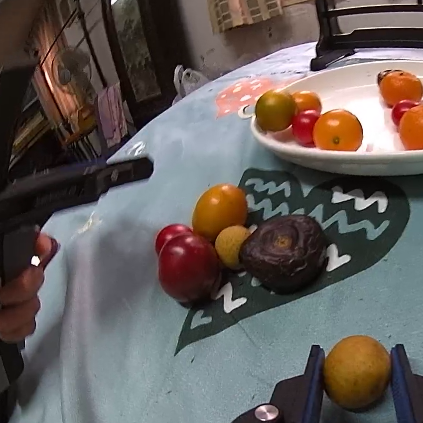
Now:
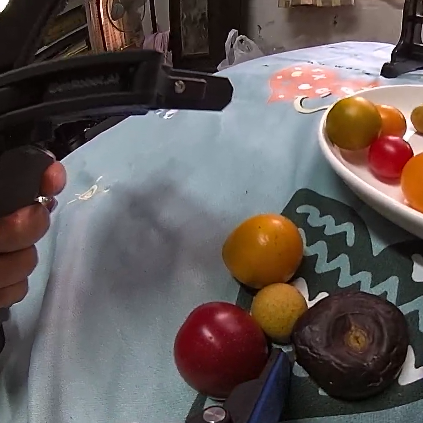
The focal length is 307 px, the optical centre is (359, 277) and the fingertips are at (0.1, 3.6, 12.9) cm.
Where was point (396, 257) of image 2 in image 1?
[321, 193]
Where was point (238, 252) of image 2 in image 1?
[200, 216]
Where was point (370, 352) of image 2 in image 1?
[292, 246]
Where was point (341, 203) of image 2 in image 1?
[278, 171]
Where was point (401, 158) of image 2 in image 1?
[313, 123]
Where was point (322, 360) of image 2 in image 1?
[259, 261]
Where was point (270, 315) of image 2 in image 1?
[225, 246]
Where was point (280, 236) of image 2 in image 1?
[228, 195]
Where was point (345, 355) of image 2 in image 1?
[274, 253]
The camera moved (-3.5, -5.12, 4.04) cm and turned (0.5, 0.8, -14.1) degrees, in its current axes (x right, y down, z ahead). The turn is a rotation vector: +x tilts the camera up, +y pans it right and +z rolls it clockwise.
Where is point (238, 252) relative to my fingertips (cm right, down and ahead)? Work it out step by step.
Same point in image 1: (200, 216)
Lens distortion: too large to triangulate
Depth by eye ≈ 13.2 cm
Right of the camera ≈ -5.5 cm
Down from the camera ≈ -1.1 cm
From the fingertips = (right, down, depth) − fingertips = (-5.5, -1.1, 13.2) − (0.1, 3.6, 12.9) = (-5.6, -4.7, 0.3) cm
Between the fingers? no
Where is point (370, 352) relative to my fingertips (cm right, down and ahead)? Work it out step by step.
Same point in image 1: (292, 246)
Lens distortion: small
Without the rotation = (292, 246) rotated by (-0.5, -0.8, 14.1) degrees = (297, 233)
Shift in y = 233 − 352 = -119 px
Pixels from centre = 233 − 277 = -44 px
Depth = (focal length × move down − pixels from centre × move ahead) ÷ shift = (307 × (-5.12) − (-44) × 4.04) ÷ (-119) = (-1571.84 − (-177.76)) ÷ (-119) = -1394.08 ÷ (-119) = 11.7 cm
Right of the camera = (x − centre x) × depth ÷ focal length = (370 − 359) × 11.7 ÷ 307 = 0.4 cm
Down from the camera = (y − centre y) × depth ÷ focal length = (352 − 277) × 11.7 ÷ 307 = 2.9 cm
From the fingertips = (right, down, depth) − fingertips = (0.4, 2.9, 11.7) − (0.1, 3.6, 12.9) = (0.3, -0.7, -1.2) cm
Between the fingers? maybe
